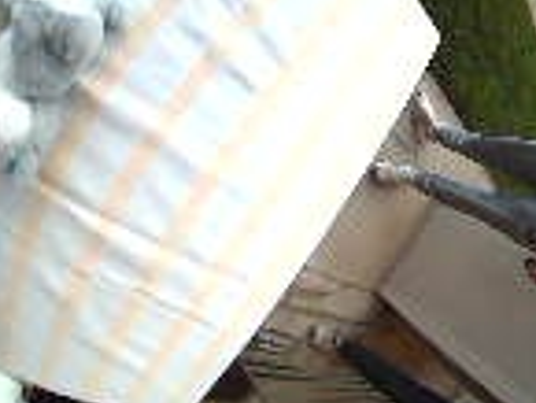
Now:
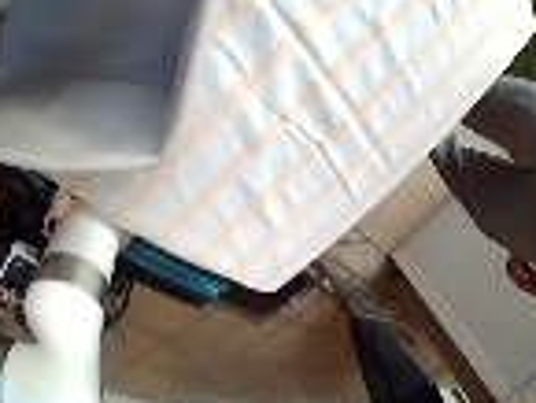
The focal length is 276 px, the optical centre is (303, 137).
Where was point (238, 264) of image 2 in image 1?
[128, 397]
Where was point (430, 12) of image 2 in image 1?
[234, 83]
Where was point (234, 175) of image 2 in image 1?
[68, 330]
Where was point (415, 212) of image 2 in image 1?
[392, 242]
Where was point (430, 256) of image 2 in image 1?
[418, 282]
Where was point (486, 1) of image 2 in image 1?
[335, 31]
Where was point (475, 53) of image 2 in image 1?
[338, 108]
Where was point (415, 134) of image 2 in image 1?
[277, 241]
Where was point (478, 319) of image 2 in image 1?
[483, 339]
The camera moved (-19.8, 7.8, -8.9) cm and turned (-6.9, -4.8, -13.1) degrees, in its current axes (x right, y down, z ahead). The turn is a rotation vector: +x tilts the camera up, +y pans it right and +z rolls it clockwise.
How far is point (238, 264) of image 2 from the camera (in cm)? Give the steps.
Match in image 1: (128, 397)
Lens distortion: too large to triangulate
Estimated depth ≈ 39.7 cm
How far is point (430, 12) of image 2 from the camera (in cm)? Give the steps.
Match in image 1: (234, 83)
Lens distortion: too large to triangulate
Estimated depth ≈ 33.3 cm
